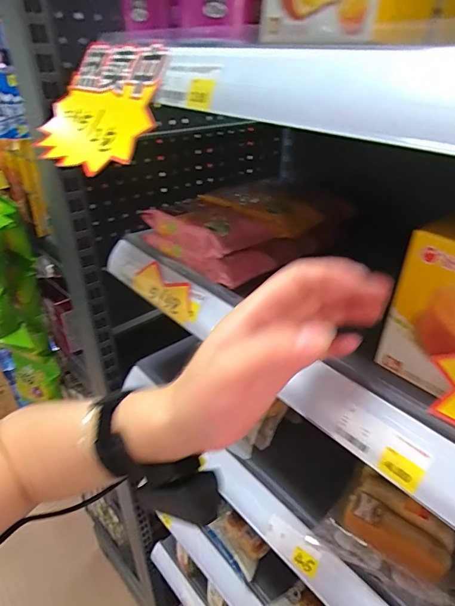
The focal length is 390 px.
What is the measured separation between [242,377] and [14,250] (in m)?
0.583

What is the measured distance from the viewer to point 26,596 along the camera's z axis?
1.177 meters

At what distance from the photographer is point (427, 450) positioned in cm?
24.2

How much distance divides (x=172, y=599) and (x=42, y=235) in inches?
39.28

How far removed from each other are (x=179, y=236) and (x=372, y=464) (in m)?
0.265

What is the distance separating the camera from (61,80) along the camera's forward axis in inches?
16.62

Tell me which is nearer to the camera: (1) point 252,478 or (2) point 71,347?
(1) point 252,478

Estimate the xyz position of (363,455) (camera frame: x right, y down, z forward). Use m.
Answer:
(0.093, 0.104, 0.267)

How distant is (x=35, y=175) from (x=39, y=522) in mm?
1169

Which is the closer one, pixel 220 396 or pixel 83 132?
pixel 220 396

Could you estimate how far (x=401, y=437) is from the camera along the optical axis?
25.1 centimetres

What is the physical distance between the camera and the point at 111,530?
3.788 ft

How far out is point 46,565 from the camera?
1.224m

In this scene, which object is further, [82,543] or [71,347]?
[82,543]

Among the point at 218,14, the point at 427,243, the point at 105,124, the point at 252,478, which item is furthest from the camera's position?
the point at 252,478

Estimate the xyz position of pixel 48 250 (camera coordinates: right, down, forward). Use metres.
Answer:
(-0.294, -0.086, 0.642)

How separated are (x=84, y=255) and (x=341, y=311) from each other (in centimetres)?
38.3

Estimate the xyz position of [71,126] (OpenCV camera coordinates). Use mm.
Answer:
(-142, -161, 355)

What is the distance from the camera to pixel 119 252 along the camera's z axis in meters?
0.479

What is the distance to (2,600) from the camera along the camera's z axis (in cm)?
116.0

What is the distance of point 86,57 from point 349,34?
0.841 feet

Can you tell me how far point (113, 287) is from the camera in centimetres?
85.3

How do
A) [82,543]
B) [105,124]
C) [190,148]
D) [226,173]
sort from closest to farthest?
[105,124]
[190,148]
[226,173]
[82,543]
